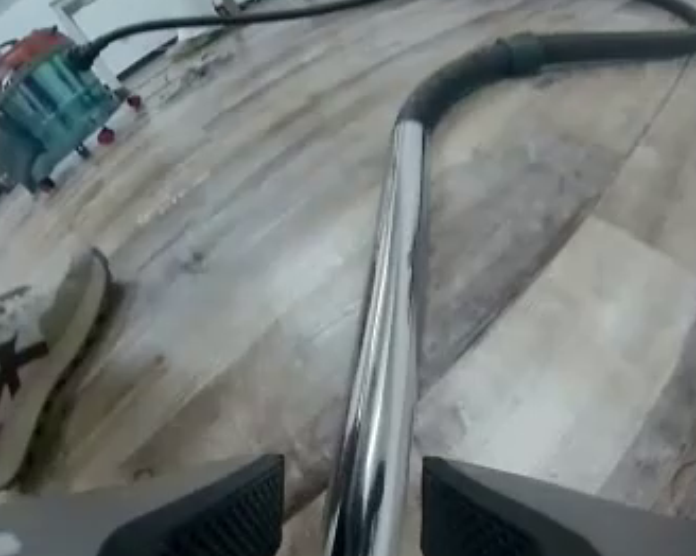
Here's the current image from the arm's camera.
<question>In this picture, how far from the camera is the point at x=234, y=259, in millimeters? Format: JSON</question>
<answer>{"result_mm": 279}</answer>
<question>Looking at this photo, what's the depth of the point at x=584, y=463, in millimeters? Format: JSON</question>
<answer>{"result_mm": 111}</answer>
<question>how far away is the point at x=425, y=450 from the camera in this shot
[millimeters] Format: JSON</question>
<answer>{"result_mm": 140}</answer>
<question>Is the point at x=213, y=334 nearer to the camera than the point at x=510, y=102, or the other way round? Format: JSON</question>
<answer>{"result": "point at x=213, y=334"}</answer>
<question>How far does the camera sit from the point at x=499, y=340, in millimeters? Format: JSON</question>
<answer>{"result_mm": 159}</answer>
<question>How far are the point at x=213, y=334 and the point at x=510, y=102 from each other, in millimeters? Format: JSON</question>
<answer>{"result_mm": 344}</answer>
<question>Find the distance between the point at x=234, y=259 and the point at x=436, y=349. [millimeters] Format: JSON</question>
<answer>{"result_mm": 193}</answer>
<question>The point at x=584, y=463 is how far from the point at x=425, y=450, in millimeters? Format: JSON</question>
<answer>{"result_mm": 75}</answer>
